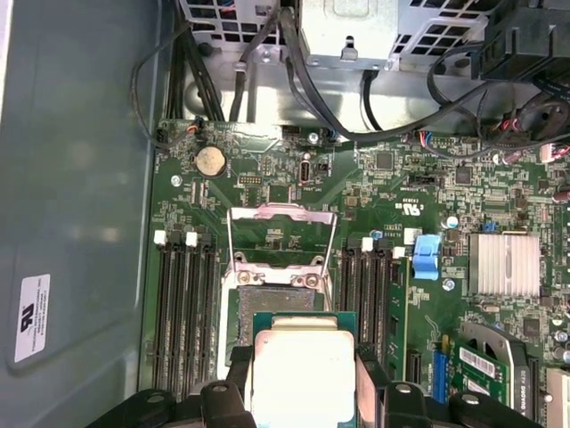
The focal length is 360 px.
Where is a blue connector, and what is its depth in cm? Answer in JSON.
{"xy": [426, 255], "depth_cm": 24.5}
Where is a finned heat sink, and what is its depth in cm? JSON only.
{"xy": [509, 264], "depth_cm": 23.9}
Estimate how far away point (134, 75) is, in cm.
20.8
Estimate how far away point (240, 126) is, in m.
0.251
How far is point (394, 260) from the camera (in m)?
0.233
